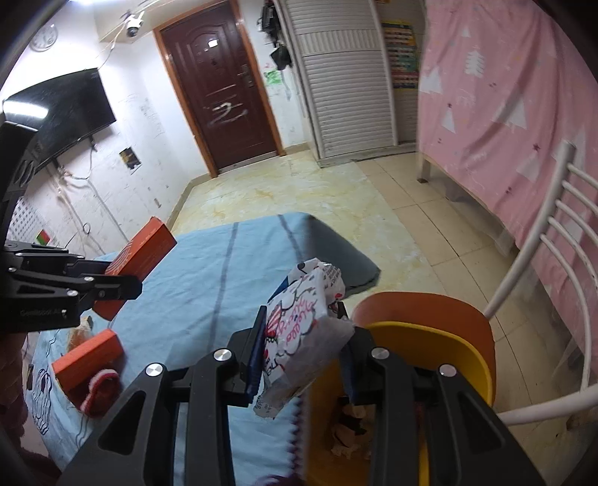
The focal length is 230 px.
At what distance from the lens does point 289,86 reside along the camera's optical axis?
6.095 feet

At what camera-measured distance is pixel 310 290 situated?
86mm

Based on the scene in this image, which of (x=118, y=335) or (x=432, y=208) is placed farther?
(x=432, y=208)

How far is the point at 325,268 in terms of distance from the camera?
3.67 inches

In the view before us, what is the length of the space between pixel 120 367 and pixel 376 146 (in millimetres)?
2219

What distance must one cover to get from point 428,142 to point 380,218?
2.111ft

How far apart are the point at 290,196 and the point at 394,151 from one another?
3.603 feet

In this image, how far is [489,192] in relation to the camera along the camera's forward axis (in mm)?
825

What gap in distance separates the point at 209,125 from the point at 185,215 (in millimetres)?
1049

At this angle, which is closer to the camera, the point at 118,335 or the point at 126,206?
the point at 118,335

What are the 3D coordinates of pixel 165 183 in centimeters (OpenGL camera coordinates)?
(-131.7, 70.2, -189.8)

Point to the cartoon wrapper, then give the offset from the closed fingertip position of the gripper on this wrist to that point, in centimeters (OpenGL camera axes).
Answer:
(303, 322), offset (0.0, 1.4, 5.3)

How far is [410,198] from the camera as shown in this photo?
141.2 cm

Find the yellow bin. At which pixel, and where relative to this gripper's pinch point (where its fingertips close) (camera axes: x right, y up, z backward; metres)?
[460, 359], offset (0.202, -0.095, -0.086)

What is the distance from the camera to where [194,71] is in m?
1.606

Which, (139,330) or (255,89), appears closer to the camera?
(139,330)

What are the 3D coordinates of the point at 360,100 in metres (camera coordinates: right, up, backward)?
(0.501, 1.282, -1.545)

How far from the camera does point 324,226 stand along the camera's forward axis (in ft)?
0.940

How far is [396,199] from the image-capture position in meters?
1.441
